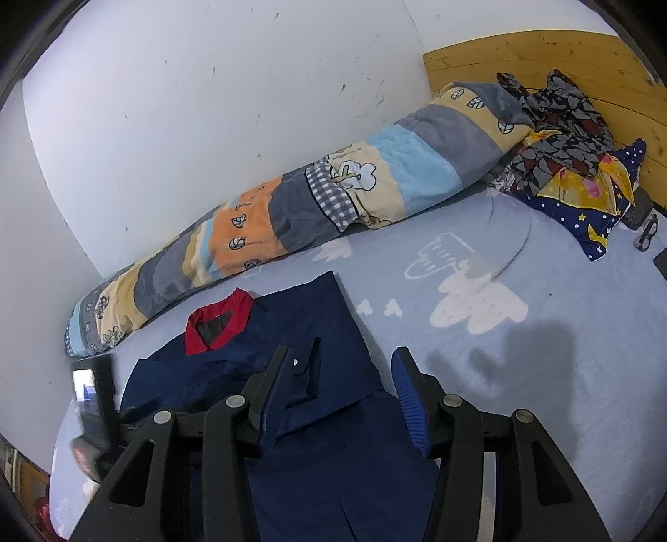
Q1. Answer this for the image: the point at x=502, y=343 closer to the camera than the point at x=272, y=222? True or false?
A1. True

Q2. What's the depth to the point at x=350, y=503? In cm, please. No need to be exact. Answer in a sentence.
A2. It's roughly 17cm from the lens.

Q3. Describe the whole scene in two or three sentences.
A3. A bed with a pale blue sheet stands against a scuffed white wall, with a wooden headboard and patterned pillows at the far right. A patchwork quilt is bunched along the wall side, and a navy garment with a red collar is laid out on the sheet. Two dark gripper fingers reach in from the bottom of the view.

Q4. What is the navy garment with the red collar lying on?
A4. The pale blue bedsheet

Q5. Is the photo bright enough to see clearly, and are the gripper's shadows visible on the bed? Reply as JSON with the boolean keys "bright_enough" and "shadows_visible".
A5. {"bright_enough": true, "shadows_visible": true}

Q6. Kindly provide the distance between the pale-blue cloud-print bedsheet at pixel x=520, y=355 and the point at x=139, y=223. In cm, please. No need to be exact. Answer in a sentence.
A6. The distance is about 134cm.

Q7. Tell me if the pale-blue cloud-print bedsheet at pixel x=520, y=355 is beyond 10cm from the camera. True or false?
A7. True

